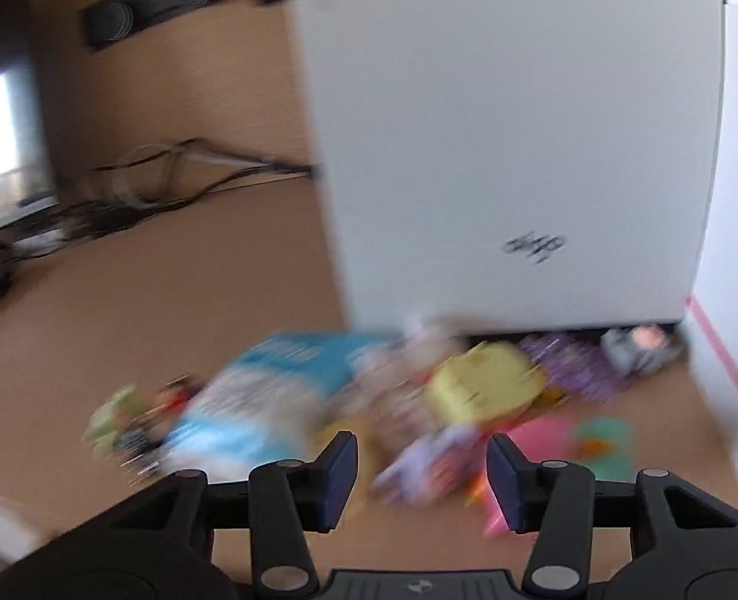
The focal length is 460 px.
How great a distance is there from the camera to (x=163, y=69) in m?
0.524

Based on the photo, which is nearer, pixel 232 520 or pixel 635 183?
pixel 232 520

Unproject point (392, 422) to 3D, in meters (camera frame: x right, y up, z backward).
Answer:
(0.010, -0.056, -0.208)

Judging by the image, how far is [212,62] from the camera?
526 mm

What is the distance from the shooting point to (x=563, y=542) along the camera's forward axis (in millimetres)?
60

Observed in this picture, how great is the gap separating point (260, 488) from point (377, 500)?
0.426 ft

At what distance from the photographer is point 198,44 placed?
0.511 meters

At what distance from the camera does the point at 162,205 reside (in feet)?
2.069

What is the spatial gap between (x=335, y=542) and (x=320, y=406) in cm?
6.5

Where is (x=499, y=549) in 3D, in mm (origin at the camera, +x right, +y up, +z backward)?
(55, -108, -175)

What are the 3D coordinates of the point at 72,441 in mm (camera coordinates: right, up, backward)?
(-212, -92, -267)

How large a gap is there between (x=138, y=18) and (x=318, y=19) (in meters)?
0.487

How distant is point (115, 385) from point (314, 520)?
29.0 centimetres

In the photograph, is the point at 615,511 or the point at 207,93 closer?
the point at 615,511

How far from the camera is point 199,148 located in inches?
23.28

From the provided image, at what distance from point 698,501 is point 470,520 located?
140 millimetres

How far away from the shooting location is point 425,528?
0.624 feet

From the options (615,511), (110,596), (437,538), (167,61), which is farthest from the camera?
(167,61)

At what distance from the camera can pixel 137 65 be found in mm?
516

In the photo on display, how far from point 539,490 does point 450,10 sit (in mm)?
173

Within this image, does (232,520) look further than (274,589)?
Yes

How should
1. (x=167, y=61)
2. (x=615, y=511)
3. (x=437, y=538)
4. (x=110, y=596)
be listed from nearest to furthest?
(x=110, y=596) → (x=615, y=511) → (x=437, y=538) → (x=167, y=61)

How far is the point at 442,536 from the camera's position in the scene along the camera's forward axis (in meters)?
0.186
